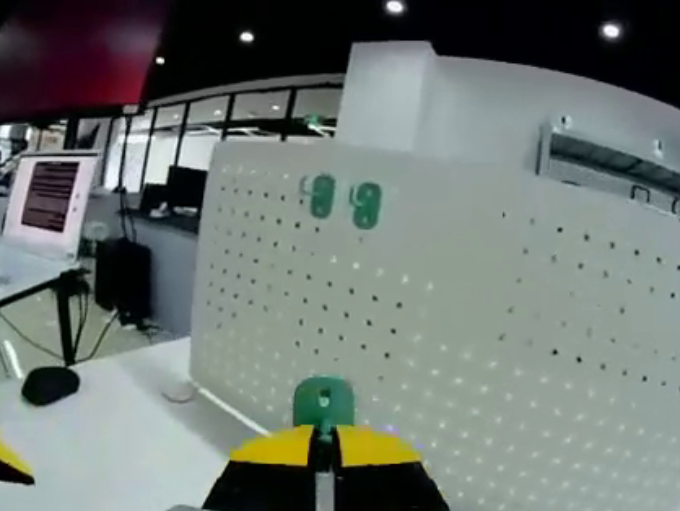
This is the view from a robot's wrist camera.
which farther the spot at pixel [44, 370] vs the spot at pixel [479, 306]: The spot at pixel [44, 370].
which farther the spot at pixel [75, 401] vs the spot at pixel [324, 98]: The spot at pixel [324, 98].
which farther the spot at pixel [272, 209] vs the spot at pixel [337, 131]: The spot at pixel [337, 131].
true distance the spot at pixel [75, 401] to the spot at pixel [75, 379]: 3.7 cm.
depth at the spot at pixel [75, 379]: 36.9 cm.
